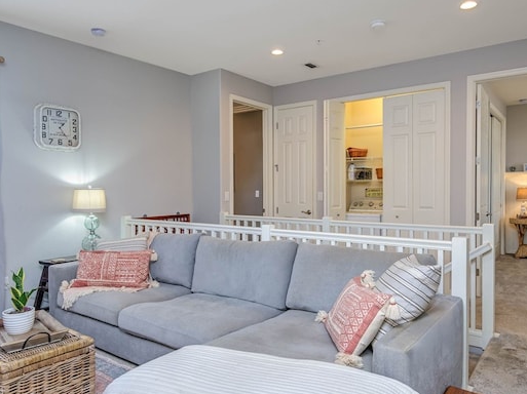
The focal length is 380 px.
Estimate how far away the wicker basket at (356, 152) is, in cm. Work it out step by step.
Edges: (346, 152), (367, 152)
True size: about 33.5 cm
Apparent size = 367 - 346 = 21 px
Distance = focal length * true size / apparent size = 380 * 33.5 / 21 = 606.2 cm
